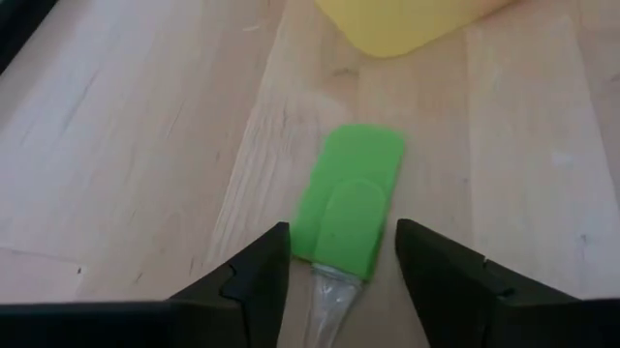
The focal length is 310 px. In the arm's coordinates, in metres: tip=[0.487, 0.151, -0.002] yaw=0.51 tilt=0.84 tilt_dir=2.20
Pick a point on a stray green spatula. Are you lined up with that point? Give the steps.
Stray green spatula: at (336, 228)
Spot straight below the gripper: (341, 232)
Offset right in the picture ≈ -0.001 m
Offset up in the picture ≈ 0.000 m
Picture right, in the arm's axes = (cos(yaw), sin(yaw)) = (cos(0.51), sin(0.51)) = (0.873, 0.488)
Picture up, in the arm's axes = (-sin(yaw), cos(yaw)) = (-0.488, 0.873)
Move = offset right * picture right + offset up * picture up = -0.001 * (0.873, 0.488) + 0.000 * (-0.488, 0.873) = (-0.001, 0.000) m
New position = tip + move = (0.487, 0.151) + (-0.001, 0.000) = (0.486, 0.151) m
Length of the move = sqrt((-0.001)^2 + 0.000^2) = 0.001 m
Lined up (within 0.02 m)? 0.001 < 0.02, so yes
